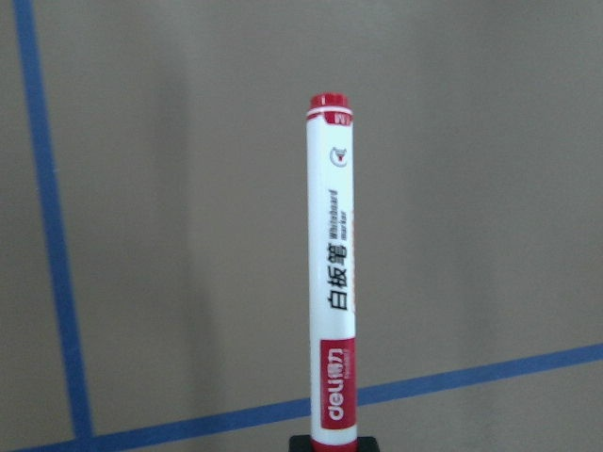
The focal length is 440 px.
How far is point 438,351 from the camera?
27.2cm

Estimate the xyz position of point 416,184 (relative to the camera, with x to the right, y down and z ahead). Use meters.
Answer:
(0.073, -0.028, 0.278)

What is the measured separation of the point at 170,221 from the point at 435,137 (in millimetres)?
174

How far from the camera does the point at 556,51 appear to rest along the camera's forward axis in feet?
0.989

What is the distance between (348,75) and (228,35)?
7.8cm

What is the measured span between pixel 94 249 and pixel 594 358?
1.057 ft

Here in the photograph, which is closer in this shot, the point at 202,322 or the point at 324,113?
the point at 324,113

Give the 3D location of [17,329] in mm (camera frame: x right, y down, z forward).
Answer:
(-155, 55, 238)

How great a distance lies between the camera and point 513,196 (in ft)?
0.943

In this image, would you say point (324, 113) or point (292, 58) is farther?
point (292, 58)

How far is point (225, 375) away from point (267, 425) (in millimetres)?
38

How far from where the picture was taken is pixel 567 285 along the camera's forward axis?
0.947 ft

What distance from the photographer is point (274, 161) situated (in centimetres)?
26.6

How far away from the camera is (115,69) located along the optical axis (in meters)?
0.256

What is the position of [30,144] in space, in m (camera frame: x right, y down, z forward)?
(-0.153, -0.047, 0.246)

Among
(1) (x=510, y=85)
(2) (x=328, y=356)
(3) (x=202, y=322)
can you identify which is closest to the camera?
(2) (x=328, y=356)

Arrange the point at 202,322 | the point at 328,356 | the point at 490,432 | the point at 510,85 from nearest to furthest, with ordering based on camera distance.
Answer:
1. the point at 328,356
2. the point at 202,322
3. the point at 490,432
4. the point at 510,85

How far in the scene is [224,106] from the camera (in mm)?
264

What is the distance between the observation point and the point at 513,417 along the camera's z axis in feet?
0.907

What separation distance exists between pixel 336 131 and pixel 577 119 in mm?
250

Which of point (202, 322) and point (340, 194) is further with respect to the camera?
point (202, 322)

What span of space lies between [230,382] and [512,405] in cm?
17.8

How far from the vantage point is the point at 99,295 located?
0.246m
